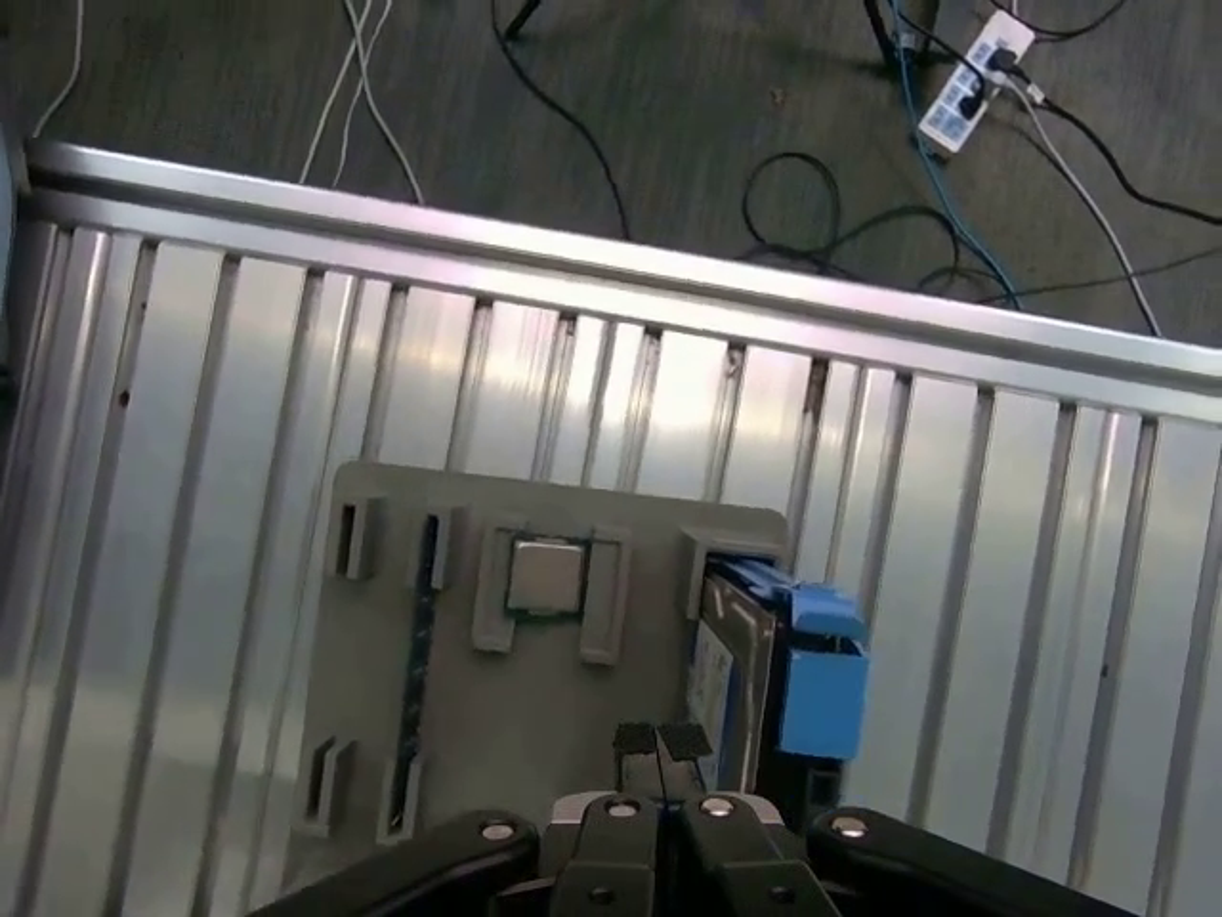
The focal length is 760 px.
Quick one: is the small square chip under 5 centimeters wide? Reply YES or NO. YES
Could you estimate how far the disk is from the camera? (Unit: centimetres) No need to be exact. Roughly 22 centimeters.
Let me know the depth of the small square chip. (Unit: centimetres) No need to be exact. About 33 centimeters.
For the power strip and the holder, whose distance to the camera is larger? The power strip is farther.
